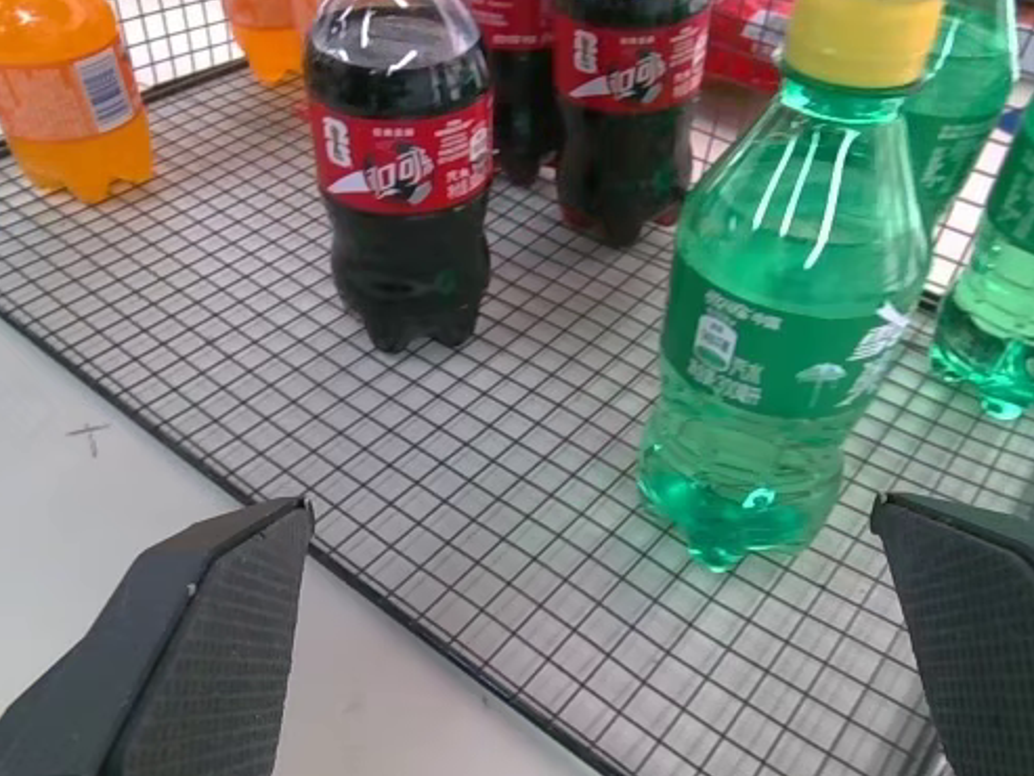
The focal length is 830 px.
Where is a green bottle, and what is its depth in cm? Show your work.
Position in the image: (787, 324)
Endpoints: (680, 225), (913, 310)
Span in the image = √((913 − 680)² + (310 − 225)²) = 248 px
Physical span ≈ 6.0 cm
Distance from the camera = focal length × physical span / span in the image = 830 × 6.0 / 248 = 20.1 cm
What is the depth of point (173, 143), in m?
0.443
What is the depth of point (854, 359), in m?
0.202
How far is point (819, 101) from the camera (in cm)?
17.6
